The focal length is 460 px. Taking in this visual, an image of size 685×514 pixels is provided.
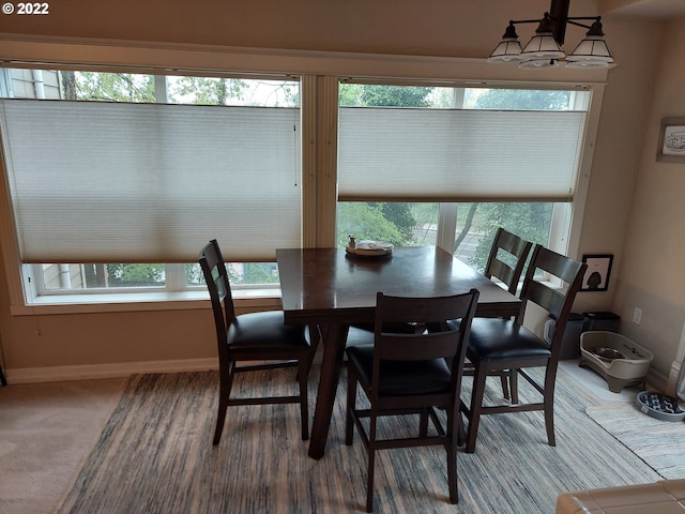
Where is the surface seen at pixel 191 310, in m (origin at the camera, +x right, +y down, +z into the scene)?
(-0.99, 0.35, 3.01)

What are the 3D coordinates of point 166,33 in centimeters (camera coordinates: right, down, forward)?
(-99, -126, 259)

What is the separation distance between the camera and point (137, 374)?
3.01 m

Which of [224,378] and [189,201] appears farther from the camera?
[189,201]

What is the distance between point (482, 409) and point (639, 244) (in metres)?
1.89

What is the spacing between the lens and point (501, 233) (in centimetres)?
285

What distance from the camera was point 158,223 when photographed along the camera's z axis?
2.84 m

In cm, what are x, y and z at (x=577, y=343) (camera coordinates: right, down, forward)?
(170, 62, 333)

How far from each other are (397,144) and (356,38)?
673mm

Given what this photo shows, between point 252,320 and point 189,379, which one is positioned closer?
point 252,320

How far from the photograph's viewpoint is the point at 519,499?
2037 mm

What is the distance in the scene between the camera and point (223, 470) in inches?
85.8

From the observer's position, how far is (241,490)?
2061mm

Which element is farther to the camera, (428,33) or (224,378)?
(428,33)

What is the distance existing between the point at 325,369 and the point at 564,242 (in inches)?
84.3

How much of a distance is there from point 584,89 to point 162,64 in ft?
8.72

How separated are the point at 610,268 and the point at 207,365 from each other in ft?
9.78

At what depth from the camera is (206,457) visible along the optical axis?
2264mm

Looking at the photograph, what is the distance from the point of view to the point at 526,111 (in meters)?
3.02

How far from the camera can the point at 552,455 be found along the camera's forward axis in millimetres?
2326

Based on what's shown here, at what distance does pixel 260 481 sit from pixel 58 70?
7.93 feet
